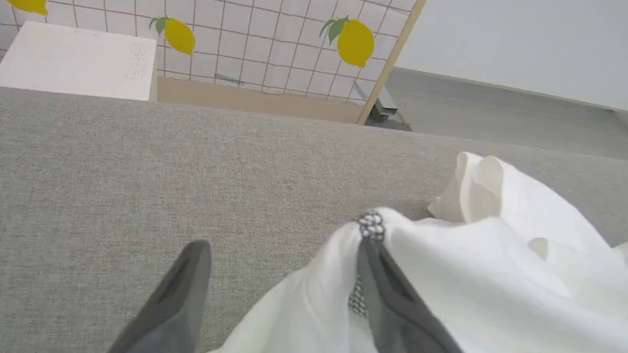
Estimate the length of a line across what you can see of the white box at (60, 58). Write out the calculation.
Actual size ≈ 22.4 cm
Opposite edges: (6, 52), (154, 70)
Size in the image = √((154 - 6)² + (70 - 52)²) = 149 px
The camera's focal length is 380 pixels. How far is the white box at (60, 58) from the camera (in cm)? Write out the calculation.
Distance from the camera = focal length × actual size / size in the image = 380 × 22.4 / 149 = 57.1 cm
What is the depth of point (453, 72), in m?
1.036
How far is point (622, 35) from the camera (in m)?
0.998
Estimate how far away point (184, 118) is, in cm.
24.1
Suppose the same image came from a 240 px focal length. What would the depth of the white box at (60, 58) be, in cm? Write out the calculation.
Distance from the camera = focal length × actual size / size in the image = 240 × 22.4 / 149 = 36.1 cm
